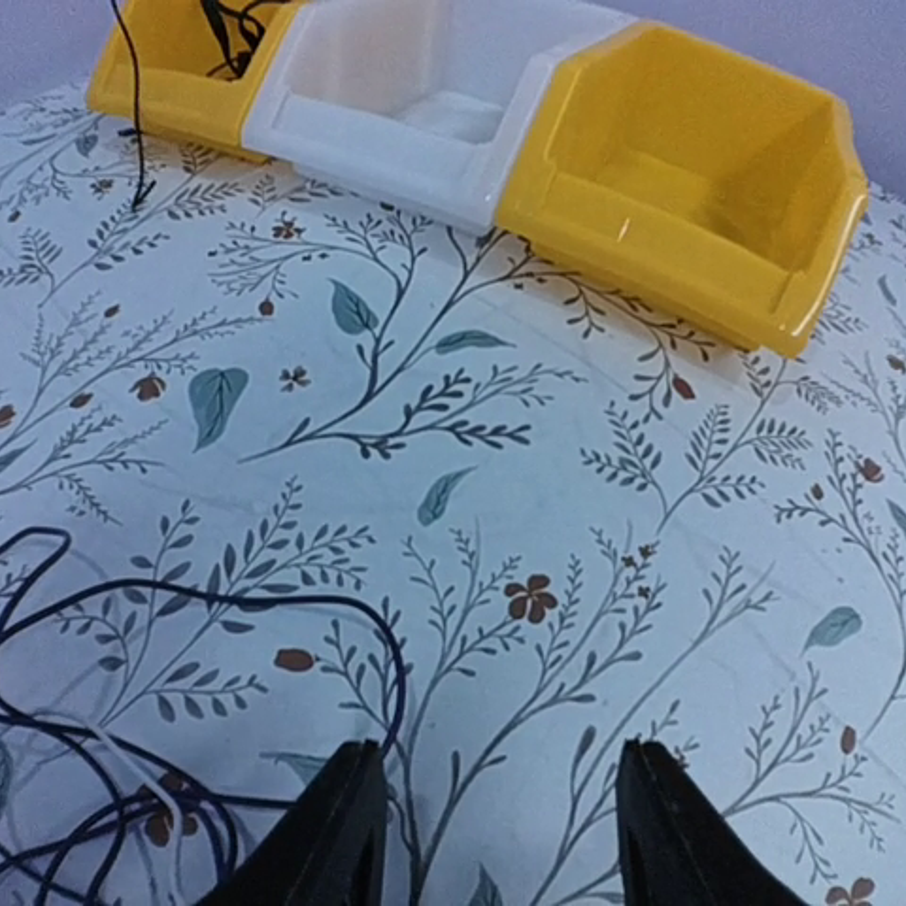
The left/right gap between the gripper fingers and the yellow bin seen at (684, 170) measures 10.4 centimeters to the right.
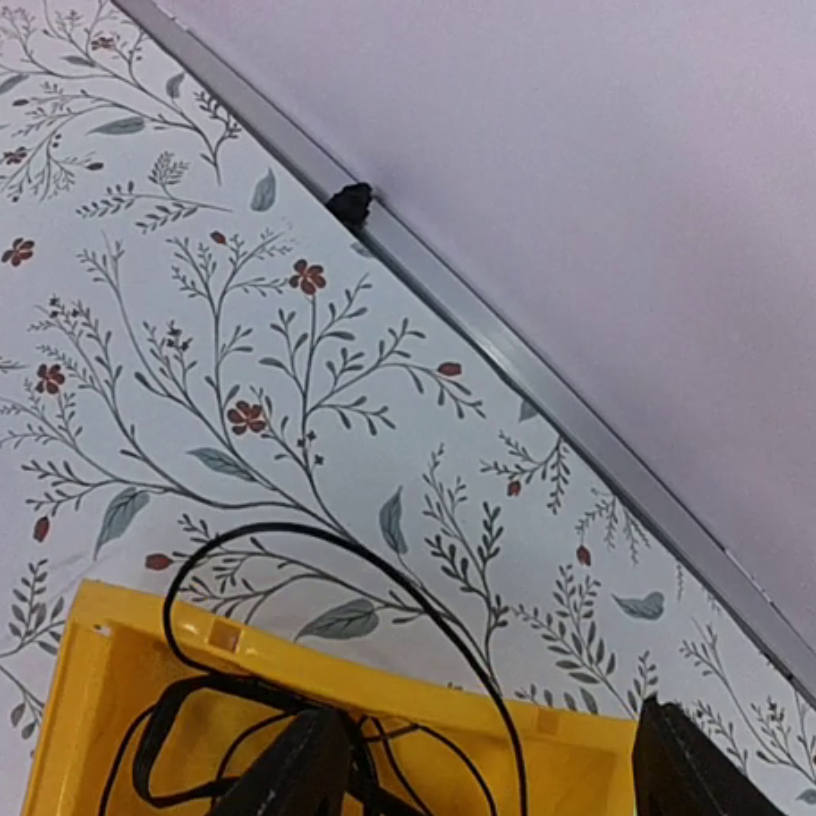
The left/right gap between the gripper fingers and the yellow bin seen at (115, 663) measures 11.0 centimeters to the left.
